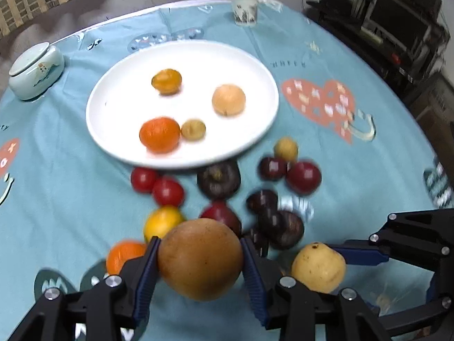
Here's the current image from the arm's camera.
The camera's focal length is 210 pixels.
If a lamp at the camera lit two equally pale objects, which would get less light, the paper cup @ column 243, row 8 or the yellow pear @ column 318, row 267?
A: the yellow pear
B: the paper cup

B: the paper cup

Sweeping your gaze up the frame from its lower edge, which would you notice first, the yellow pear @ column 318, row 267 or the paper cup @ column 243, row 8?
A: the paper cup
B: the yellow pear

B: the yellow pear

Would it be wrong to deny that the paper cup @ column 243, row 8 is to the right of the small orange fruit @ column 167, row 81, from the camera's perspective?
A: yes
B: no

A: yes

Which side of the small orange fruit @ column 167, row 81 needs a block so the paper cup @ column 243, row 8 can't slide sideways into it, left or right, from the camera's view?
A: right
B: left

A: right

